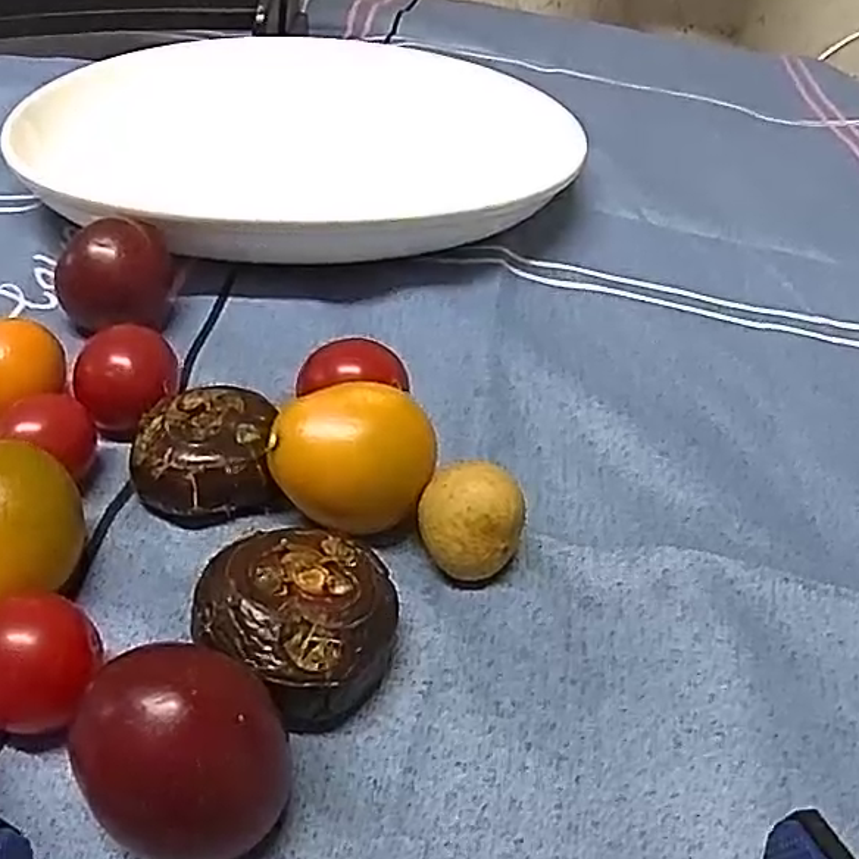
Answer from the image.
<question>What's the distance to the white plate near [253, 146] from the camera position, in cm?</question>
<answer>38.9 centimetres, roughly.</answer>
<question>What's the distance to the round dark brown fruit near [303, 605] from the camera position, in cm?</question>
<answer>18.3 centimetres, roughly.</answer>
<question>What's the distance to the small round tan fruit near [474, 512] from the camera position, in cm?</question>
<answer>20.5 centimetres, roughly.</answer>
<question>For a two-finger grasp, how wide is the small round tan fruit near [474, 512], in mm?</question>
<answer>I'd put it at 25 millimetres.</answer>
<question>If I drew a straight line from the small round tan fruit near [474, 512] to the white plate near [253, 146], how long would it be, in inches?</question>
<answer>Approximately 10.8 inches.</answer>
